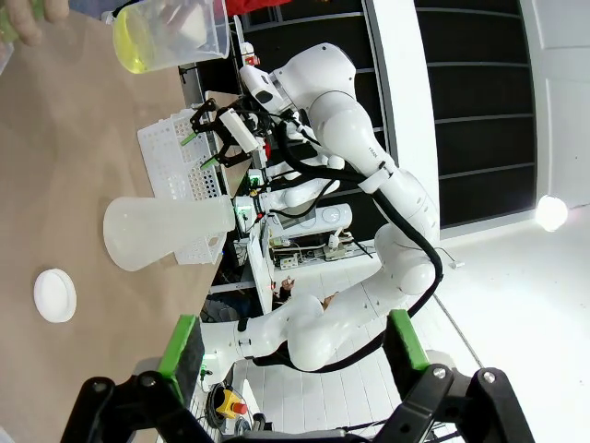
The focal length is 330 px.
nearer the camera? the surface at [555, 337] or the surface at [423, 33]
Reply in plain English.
Should be the surface at [555, 337].
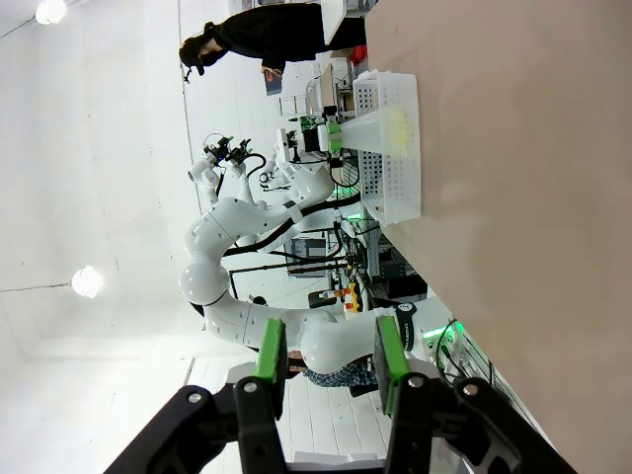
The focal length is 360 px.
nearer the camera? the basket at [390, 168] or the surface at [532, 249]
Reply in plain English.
Should be the surface at [532, 249].
